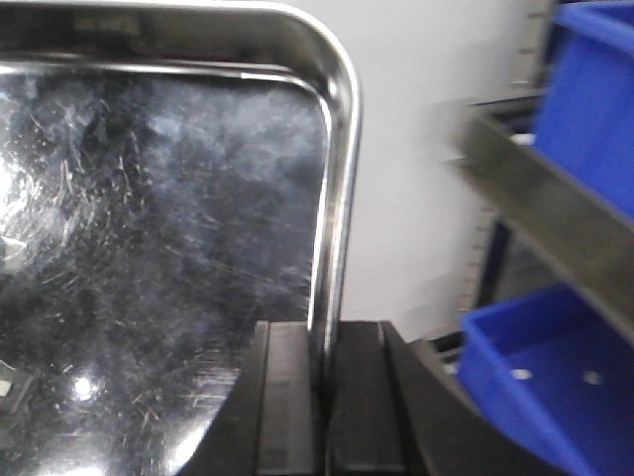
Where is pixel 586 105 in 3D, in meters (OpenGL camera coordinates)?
(0.267, 0.119, -0.488)

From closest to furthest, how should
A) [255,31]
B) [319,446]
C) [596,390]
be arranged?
[319,446], [255,31], [596,390]

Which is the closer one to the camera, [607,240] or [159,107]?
[159,107]

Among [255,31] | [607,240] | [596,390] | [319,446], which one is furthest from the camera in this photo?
[596,390]

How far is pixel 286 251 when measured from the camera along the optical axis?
0.17 m

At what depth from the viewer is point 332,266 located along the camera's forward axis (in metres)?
0.13

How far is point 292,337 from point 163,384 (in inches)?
2.87

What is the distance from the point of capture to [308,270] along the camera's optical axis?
0.17 m

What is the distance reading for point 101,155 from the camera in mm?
166

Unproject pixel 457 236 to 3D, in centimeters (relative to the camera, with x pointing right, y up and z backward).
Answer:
(29.5, -2.6, -103.9)

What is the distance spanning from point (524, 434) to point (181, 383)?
0.75 metres

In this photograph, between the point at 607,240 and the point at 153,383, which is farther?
the point at 607,240

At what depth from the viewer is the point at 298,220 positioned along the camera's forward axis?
0.545ft

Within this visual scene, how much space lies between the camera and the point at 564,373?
904mm

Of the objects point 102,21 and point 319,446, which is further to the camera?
point 102,21

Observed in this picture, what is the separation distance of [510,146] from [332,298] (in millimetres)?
516

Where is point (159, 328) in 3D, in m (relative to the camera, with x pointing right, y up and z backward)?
(-0.052, -0.034, -0.160)

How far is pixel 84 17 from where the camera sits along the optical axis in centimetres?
15.9

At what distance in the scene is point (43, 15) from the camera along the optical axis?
160 millimetres

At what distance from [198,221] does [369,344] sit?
8.9cm

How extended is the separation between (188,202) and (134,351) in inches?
2.05

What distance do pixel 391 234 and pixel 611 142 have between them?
1.802 feet

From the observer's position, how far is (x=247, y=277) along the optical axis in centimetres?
16.5
